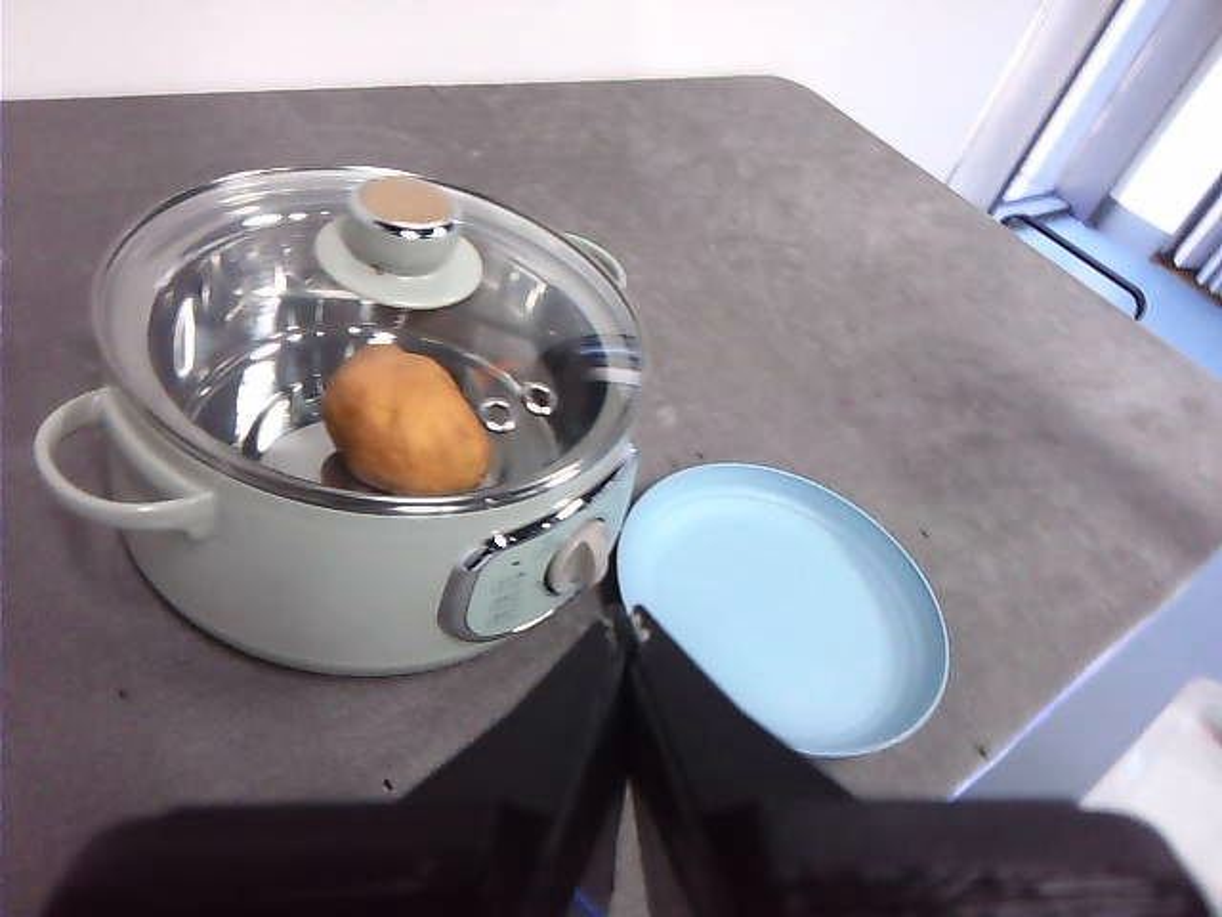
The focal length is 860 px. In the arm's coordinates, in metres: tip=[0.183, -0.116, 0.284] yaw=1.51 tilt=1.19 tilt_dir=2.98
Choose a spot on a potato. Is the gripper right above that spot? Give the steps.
Potato: at (403, 423)
Where the gripper would land: below the image
Offset right in the image ≈ -0.063 m
Offset up in the image ≈ 0.224 m
Image right, in the arm's axes = (cos(yaw), sin(yaw)) = (cos(1.51), sin(1.51)) = (0.061, 0.998)
Image up, in the arm's axes = (-sin(yaw), cos(yaw)) = (-0.998, 0.061)
Move = offset right · image right + offset up · image up = -0.063 · (0.061, 0.998) + 0.224 · (-0.998, 0.061) = (-0.227, -0.049) m
New position = tip + move = (0.183, -0.116) + (-0.227, -0.049) = (-0.044, -0.165) m
Distance to move = √((-0.227)² + (-0.049)²) = 0.232 m
Lined up (within 0.02 m)? 0.232 ≥ 0.02, so no
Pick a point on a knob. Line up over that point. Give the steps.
Knob: at (405, 214)
Where the gripper would land: below the image
Offset right in the image ≈ -0.072 m
Offset up in the image ≈ 0.249 m
Image right, in the arm's axes = (cos(yaw), sin(yaw)) = (cos(1.51), sin(1.51)) = (0.061, 0.998)
Image up, in the arm's axes = (-sin(yaw), cos(yaw)) = (-0.998, 0.061)
Move = offset right · image right + offset up · image up = -0.072 · (0.061, 0.998) + 0.249 · (-0.998, 0.061) = (-0.253, -0.057) m
New position = tip + move = (0.183, -0.116) + (-0.253, -0.057) = (-0.070, -0.173) m
Distance to move = √((-0.253)² + (-0.057)²) = 0.259 m
Lined up before the move (within 0.02 m)? 0.259 ≥ 0.02, so no
